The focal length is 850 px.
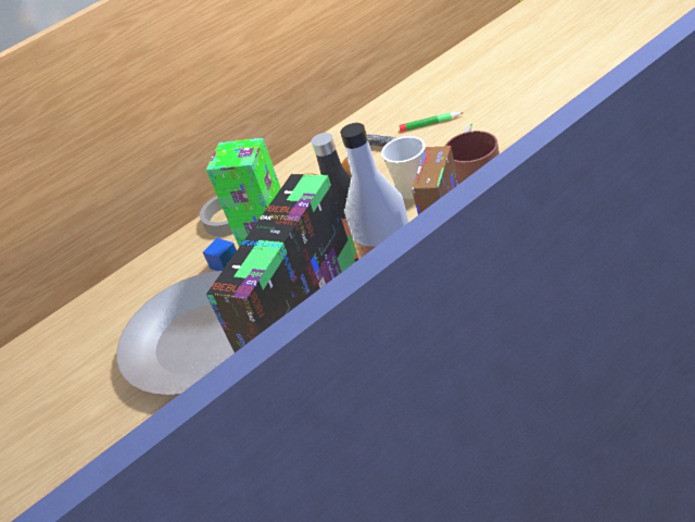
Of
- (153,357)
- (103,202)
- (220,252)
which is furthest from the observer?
(103,202)

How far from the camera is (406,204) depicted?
1.373m

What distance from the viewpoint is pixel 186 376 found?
119.1 centimetres

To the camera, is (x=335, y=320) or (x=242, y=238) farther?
(x=242, y=238)

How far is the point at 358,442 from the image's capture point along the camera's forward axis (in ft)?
1.867

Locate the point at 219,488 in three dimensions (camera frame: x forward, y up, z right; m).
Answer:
(0.501, -0.134, -0.075)

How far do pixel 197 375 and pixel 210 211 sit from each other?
38.0 centimetres

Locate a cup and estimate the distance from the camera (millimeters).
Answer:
[403, 169], 1332 millimeters

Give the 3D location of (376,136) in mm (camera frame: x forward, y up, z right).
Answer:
(1503, 220, 51)

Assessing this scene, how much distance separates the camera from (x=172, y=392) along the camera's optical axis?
45.23 inches

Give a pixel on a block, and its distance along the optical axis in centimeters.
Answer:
(219, 253), 133.4 centimeters

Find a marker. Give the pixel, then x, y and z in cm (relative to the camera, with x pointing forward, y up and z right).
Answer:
(428, 121), at (152.3, 25.0, 14.5)

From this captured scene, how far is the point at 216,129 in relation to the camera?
1.644 m

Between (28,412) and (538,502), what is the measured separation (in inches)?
30.50

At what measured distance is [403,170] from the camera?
1.334 metres

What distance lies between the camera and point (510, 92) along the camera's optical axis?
1547 millimetres

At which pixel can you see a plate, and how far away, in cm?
[173, 338], 126.1 cm

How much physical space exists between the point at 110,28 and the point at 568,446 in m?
1.055

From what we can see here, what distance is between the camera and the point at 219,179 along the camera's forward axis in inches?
47.41

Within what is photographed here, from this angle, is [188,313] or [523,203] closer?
[523,203]

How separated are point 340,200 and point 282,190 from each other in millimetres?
185
